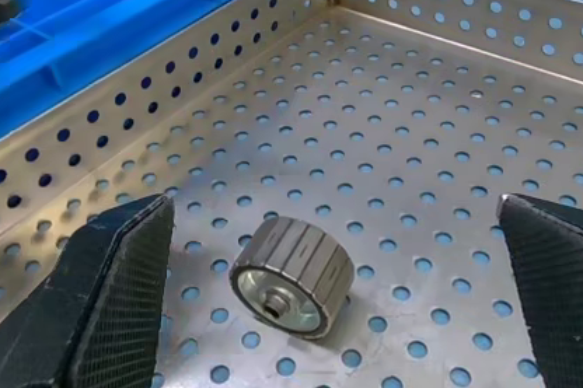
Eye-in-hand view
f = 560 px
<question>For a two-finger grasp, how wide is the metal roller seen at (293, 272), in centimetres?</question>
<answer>That'd be about 4 centimetres.</answer>
